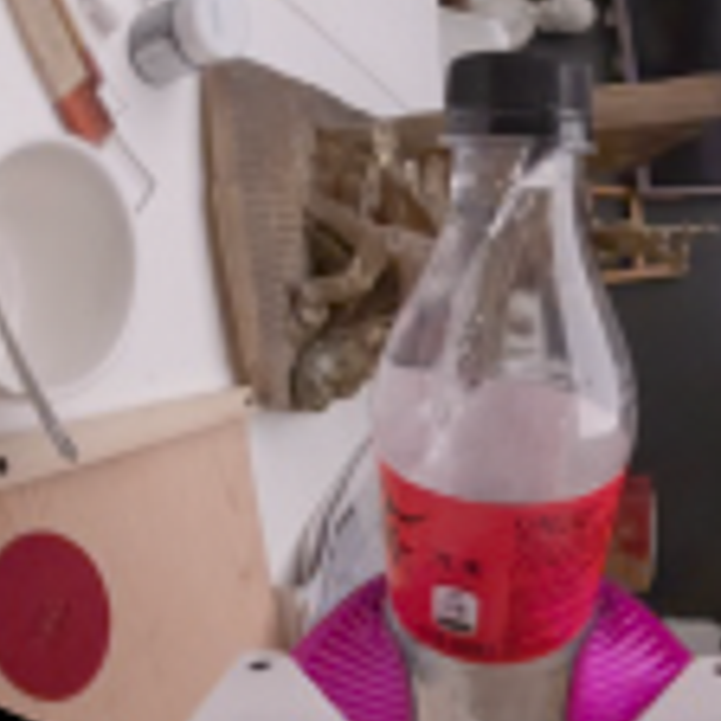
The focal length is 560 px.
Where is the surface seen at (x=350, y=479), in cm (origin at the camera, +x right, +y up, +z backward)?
(-1.3, -11.8, -55.6)

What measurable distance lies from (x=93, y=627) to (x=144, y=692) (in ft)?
0.20

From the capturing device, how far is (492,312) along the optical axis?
8.2cm

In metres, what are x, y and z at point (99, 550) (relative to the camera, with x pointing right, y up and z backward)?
(-0.148, -0.099, -0.268)

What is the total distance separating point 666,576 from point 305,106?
2611 mm

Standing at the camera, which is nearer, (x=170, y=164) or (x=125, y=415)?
(x=125, y=415)

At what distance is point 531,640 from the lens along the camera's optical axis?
92mm

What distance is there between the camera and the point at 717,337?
200.5 cm

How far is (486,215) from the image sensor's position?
0.08 metres

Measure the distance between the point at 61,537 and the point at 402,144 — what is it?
38.3 cm

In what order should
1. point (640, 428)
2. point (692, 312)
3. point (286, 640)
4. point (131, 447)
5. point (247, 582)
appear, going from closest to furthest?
point (131, 447)
point (247, 582)
point (286, 640)
point (692, 312)
point (640, 428)

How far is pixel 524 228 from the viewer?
3.20 inches

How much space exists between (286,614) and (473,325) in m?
0.41

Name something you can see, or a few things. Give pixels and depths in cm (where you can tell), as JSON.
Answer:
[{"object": "clear plastic bottle", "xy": [505, 447]}, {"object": "white mug", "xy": [22, 286], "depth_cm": 20.2}]

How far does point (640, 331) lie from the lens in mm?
2133

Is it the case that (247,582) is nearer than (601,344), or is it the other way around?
(601,344)

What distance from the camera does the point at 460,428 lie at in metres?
0.08

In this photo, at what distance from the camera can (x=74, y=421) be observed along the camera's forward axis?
0.25m
